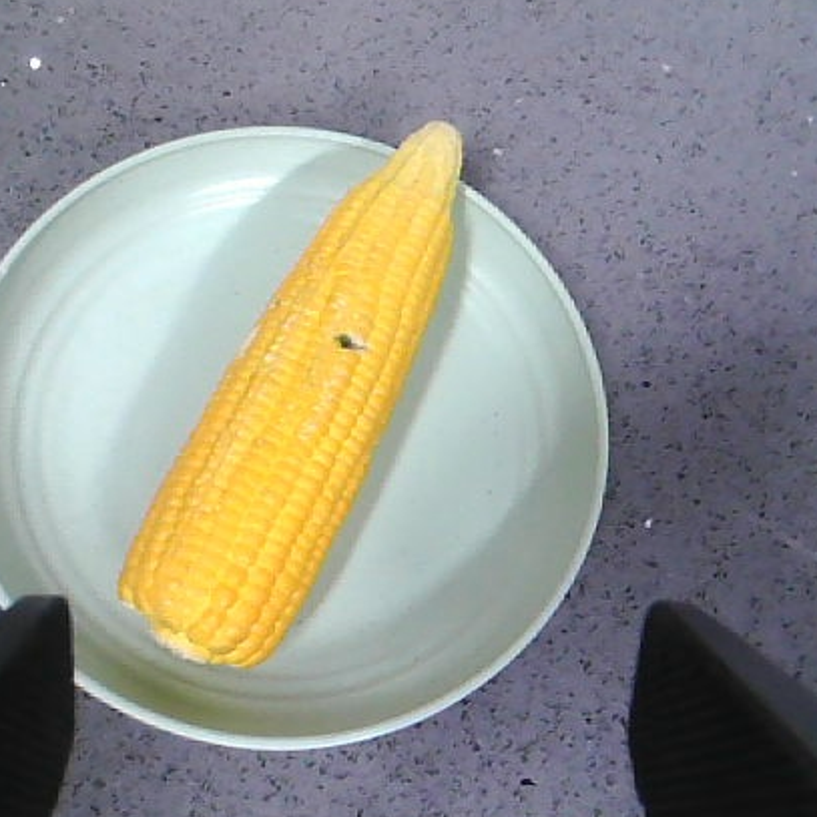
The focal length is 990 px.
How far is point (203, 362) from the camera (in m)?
0.30
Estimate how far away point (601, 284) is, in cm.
33.8
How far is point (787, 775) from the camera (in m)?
0.08
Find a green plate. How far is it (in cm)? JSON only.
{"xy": [107, 326], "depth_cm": 29.9}
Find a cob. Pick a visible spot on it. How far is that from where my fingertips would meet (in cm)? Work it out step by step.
Where the fingertips would meet: at (367, 661), depth: about 12.0 cm
Cob: at (249, 506), depth: about 24.9 cm
Ahead = object depth - fingertip depth = 24.9 - 12.0 = 12.9 cm
Right of the fingertips: about -2.9 cm
Down from the fingertips: about -0.7 cm
Total distance = sqrt(ahead^2 + right^2 + down^2) = sqrt(12.9^2 + (-2.9)^2 + (-0.7)^2) = 13.2 cm
